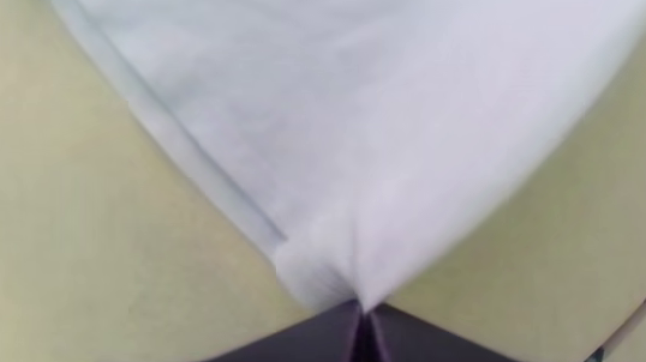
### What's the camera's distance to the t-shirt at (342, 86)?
Depth: 20.1 cm.

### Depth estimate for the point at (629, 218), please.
The depth is 24.3 cm.

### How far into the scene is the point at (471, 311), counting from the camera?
About 22.4 cm from the camera.

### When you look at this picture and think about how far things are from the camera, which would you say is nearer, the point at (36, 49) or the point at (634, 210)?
Closer: the point at (36, 49)

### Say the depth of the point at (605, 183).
I'd estimate 23.5 cm.

